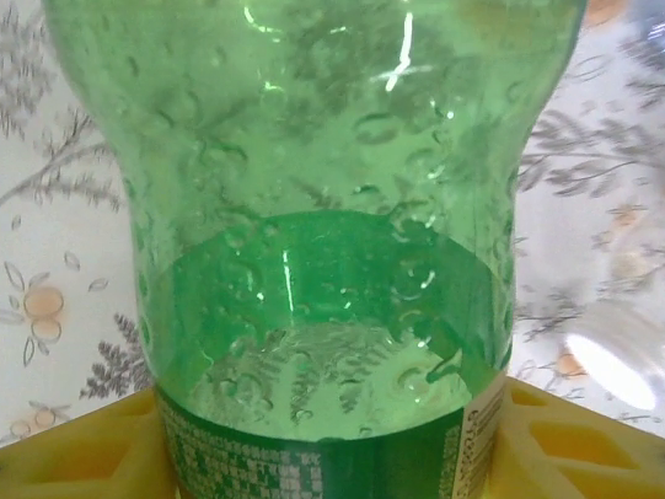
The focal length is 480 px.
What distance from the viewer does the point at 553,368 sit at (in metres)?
0.22

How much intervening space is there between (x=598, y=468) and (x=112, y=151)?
163 millimetres

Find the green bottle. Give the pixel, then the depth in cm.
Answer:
(316, 247), 4.6 cm

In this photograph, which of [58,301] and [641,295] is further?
[641,295]

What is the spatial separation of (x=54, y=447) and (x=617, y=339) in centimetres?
17.7

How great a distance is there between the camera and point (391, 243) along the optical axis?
0.05 meters

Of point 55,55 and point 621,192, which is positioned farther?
point 621,192

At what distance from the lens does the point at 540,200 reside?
0.21 meters

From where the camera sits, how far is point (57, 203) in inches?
6.42

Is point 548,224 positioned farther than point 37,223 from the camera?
Yes

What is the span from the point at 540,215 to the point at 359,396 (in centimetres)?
18.7

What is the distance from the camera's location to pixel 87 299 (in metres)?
0.17

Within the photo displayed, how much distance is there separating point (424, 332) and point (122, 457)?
4.8 cm

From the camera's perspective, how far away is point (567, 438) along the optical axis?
72 mm

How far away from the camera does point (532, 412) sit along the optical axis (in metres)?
0.08

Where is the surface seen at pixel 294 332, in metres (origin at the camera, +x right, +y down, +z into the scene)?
(-0.004, 0.008, 0.045)

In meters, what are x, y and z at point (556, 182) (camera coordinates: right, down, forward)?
(0.097, -0.029, 0.208)

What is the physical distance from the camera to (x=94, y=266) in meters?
0.17
